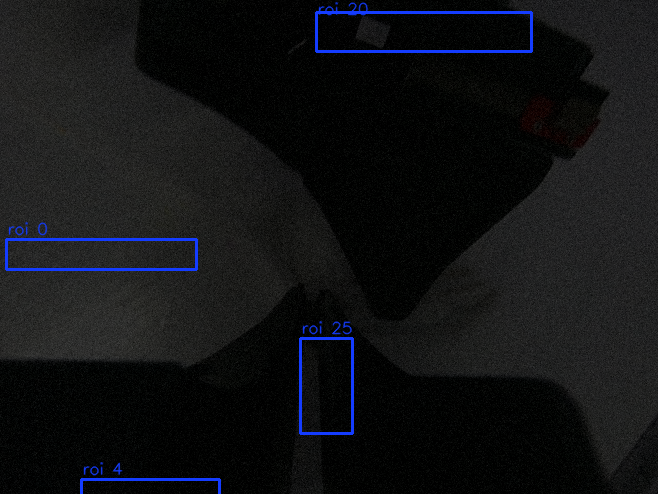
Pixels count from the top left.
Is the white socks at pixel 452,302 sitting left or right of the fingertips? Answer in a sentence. Relative to my fingers, the white socks at pixel 452,302 is on my right.
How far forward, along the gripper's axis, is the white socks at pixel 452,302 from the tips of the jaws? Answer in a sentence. Moving straight along its axis, the tool tip reaches the level of the white socks at pixel 452,302 after 1.3 cm.
